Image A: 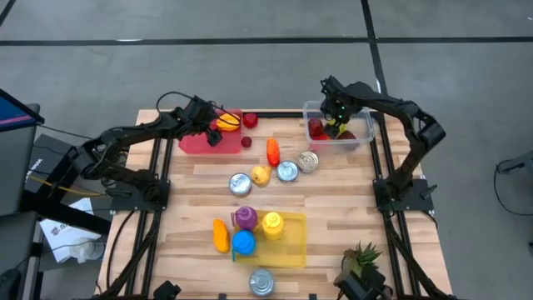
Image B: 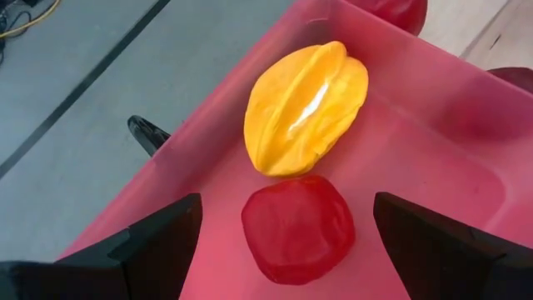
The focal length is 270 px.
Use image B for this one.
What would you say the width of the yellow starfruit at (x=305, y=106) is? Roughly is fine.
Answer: 9 centimetres
